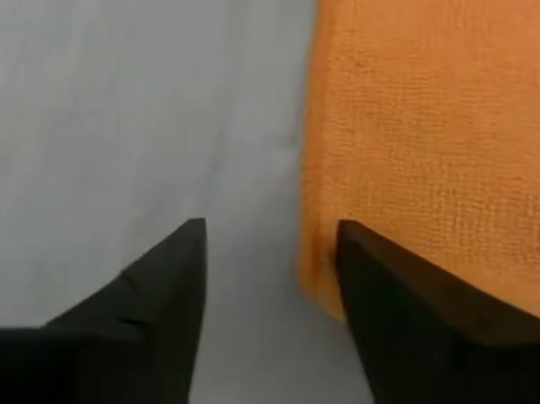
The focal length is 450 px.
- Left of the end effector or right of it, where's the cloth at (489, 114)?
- Right.
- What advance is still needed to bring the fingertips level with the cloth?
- About 1.9 centimetres.
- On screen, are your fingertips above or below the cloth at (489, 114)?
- Below.
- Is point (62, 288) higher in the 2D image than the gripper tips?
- No.
